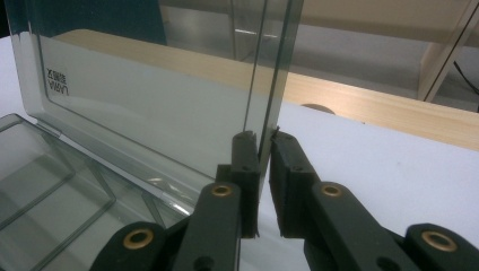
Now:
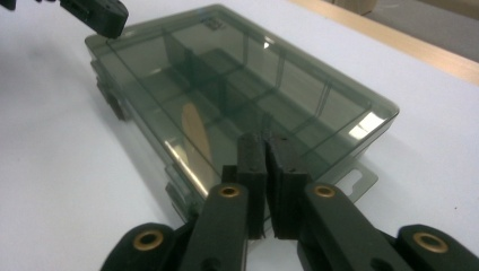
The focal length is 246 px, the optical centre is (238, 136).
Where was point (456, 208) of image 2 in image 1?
out of view
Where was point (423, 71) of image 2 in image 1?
[296, 115]
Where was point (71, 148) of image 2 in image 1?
out of view
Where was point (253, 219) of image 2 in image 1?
on the gripper
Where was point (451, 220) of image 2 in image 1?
out of view
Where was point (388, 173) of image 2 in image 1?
out of view
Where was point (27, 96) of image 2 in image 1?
out of view
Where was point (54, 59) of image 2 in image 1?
out of view
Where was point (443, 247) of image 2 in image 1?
on the gripper
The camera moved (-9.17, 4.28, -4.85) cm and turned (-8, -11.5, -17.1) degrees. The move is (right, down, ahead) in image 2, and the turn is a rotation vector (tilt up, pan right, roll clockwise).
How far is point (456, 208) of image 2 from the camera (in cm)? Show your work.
In image 1: out of view, so can't triangulate
Estimated depth ≈ 16.1 cm
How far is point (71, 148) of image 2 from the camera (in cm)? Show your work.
In image 1: out of view, so can't triangulate
Estimated depth ≈ 18.4 cm
